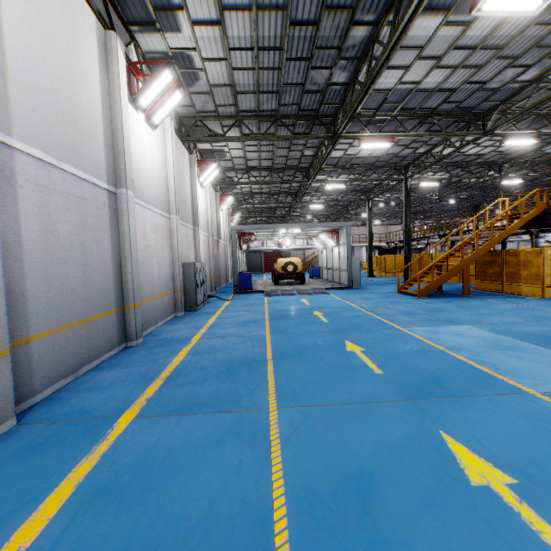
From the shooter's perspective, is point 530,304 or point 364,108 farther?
point 364,108

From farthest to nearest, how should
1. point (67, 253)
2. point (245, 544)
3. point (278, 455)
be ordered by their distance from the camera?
1. point (67, 253)
2. point (278, 455)
3. point (245, 544)

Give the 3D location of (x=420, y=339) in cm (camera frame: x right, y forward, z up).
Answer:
(366, 694, -162)

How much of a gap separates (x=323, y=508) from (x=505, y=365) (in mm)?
4822

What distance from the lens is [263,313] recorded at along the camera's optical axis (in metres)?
11.1

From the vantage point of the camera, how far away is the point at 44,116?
480cm

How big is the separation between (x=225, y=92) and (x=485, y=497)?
13.7 metres

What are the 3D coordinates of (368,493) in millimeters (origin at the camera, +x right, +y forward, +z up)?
(832, 2477, -1962)

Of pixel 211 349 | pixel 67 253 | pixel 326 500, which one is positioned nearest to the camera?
pixel 326 500

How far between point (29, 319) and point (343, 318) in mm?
8352

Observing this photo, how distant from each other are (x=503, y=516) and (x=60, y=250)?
6.87 metres

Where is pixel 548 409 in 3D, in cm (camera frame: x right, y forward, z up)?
(365, 368, -179)

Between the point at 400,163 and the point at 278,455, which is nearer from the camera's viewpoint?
the point at 278,455

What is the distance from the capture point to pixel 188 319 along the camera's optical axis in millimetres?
10508

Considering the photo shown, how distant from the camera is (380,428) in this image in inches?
134

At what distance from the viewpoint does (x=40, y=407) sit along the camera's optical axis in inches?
167

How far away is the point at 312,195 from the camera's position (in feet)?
99.5

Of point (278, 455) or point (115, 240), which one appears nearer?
point (278, 455)

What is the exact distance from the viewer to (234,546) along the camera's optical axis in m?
2.06

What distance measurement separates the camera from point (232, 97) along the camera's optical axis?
11.8 meters

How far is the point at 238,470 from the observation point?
281 centimetres

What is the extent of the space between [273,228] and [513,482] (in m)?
16.6

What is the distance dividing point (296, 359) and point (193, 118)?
12.6 meters
